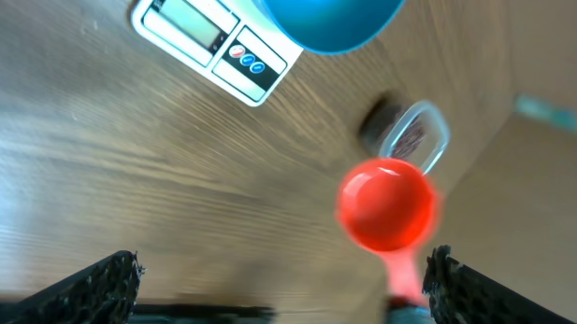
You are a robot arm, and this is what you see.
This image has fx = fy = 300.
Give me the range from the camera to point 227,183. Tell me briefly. Roughly 39.4 centimeters from the viewpoint.
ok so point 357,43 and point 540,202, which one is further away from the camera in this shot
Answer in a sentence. Point 540,202 sits farther back.
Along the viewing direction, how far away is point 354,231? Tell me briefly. 21.7 centimeters, roughly.
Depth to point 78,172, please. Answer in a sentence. It's about 28.4 centimeters away.
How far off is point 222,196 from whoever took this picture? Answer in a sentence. The depth is 39.8 centimeters.
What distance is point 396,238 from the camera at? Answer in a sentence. That's 21.6 centimeters.
